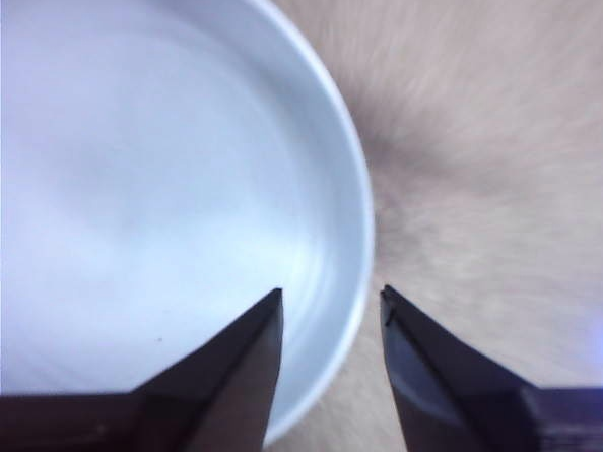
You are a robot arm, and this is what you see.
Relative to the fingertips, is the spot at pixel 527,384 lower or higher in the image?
Lower.
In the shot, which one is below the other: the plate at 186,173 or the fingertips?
The fingertips.
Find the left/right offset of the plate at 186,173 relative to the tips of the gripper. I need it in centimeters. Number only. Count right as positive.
-6
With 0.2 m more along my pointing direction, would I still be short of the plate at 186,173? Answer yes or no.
No.
